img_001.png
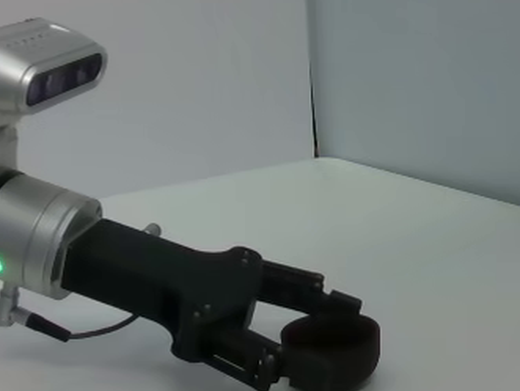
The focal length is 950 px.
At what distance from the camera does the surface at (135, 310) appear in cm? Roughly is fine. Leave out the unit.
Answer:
48
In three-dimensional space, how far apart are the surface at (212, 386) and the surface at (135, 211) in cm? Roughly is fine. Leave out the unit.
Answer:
39
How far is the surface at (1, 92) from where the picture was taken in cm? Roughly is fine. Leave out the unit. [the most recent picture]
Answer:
46
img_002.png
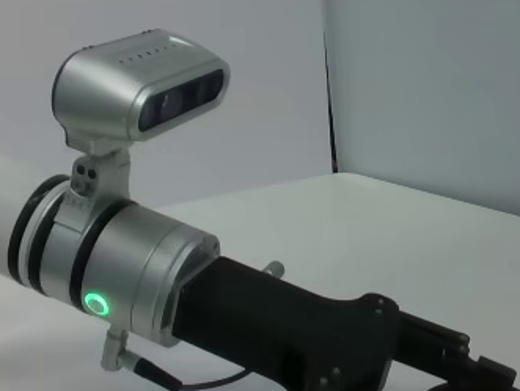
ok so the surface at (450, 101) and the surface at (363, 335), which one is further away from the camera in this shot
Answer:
surface at (450, 101)
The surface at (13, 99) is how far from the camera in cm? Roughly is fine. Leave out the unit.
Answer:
87
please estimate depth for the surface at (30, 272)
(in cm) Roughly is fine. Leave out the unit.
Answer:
45
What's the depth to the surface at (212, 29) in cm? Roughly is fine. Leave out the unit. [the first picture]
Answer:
95
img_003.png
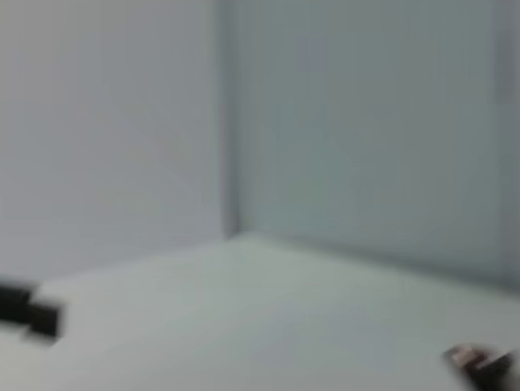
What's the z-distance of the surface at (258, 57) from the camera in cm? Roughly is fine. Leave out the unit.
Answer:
97
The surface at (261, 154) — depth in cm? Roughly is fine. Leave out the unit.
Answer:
100
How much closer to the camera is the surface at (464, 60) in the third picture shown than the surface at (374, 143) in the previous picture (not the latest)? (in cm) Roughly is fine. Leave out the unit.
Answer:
23
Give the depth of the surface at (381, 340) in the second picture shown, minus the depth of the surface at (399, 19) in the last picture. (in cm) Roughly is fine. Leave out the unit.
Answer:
-40
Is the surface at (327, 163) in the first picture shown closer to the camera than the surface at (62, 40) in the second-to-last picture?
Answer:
no
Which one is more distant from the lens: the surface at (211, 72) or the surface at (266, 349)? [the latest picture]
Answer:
surface at (211, 72)
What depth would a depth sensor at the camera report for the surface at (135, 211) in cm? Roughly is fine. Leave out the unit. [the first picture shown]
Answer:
87
